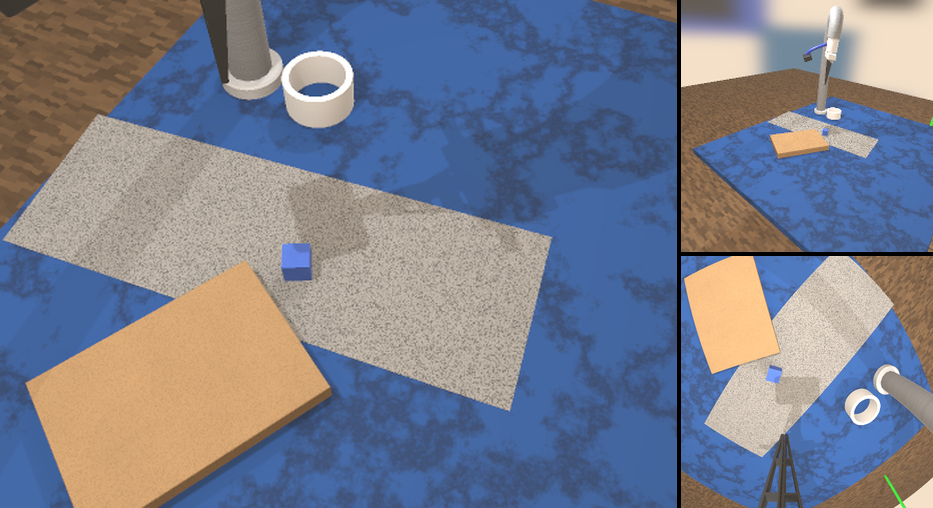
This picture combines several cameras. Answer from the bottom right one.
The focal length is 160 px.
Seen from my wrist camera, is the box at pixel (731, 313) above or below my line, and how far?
108 millimetres up.

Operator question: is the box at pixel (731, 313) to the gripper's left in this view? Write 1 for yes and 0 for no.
1

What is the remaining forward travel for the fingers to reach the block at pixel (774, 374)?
About 247 millimetres.

